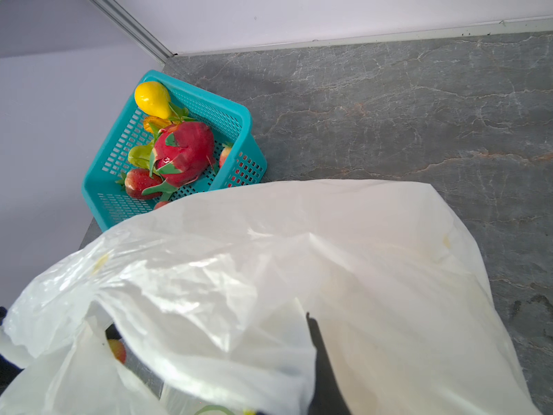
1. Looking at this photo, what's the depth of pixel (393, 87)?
Around 31.4 centimetres
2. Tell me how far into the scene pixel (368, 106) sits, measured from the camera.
Around 32.8 centimetres
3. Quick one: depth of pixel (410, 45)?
Around 31.5 centimetres
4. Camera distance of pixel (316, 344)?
Around 7.7 centimetres
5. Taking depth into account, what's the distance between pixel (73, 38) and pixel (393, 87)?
Around 74.4 centimetres
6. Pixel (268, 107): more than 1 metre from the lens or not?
No
